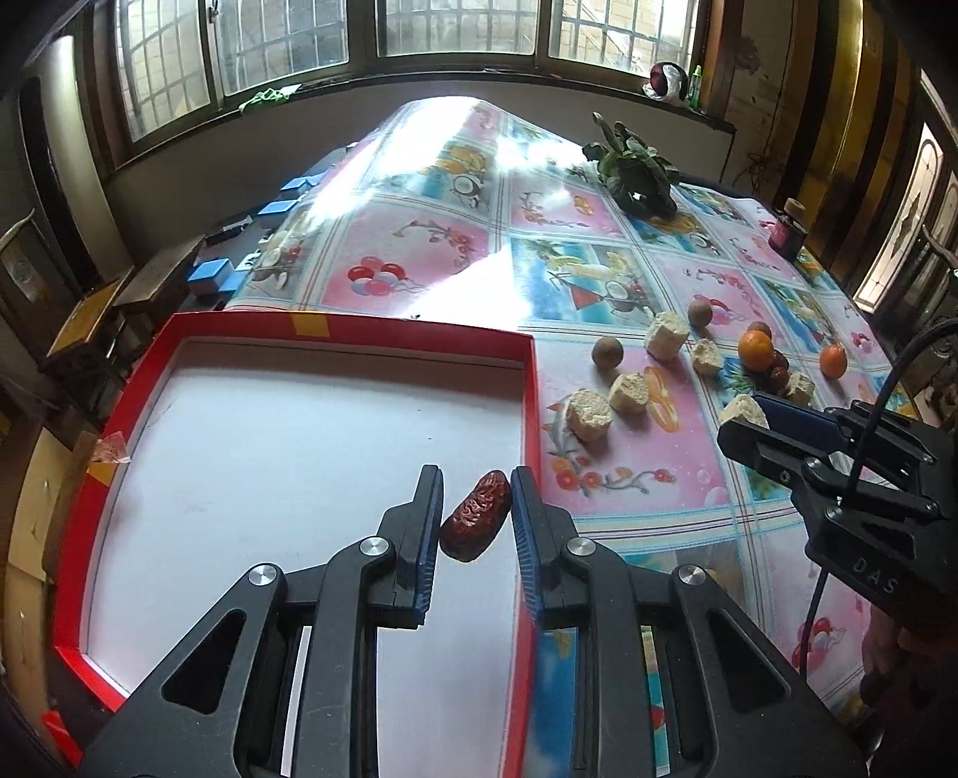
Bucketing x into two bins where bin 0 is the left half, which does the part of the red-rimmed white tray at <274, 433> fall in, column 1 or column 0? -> column 0
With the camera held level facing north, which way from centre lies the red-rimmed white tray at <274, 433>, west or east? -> west
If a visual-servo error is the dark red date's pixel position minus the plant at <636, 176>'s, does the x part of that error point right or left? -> left
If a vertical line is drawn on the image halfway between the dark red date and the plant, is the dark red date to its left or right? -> left
